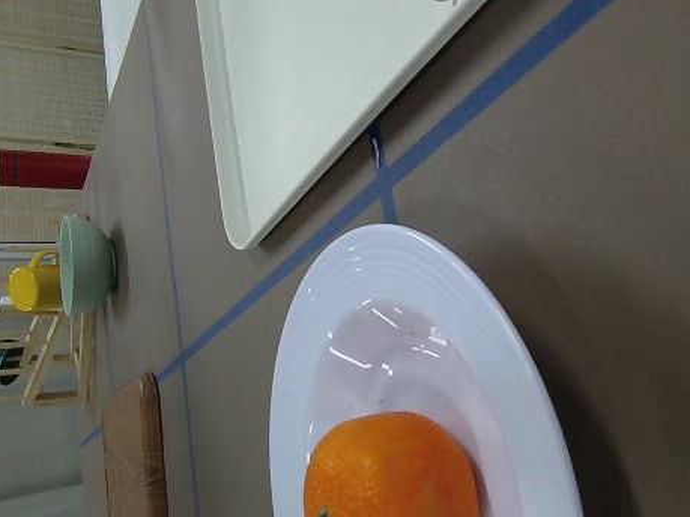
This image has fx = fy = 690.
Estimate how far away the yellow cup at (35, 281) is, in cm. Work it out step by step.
True size ≈ 8.5 cm
Edge pixels: (35, 254), (35, 310)
Size in pixels = 310 − 254 = 56 px
Depth = focal length × true size ÷ size in pixels = 690 × 8.5 ÷ 56 = 104.7 cm
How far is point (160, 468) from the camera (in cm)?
73.7
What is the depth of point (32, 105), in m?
1.972
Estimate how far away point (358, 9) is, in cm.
33.8
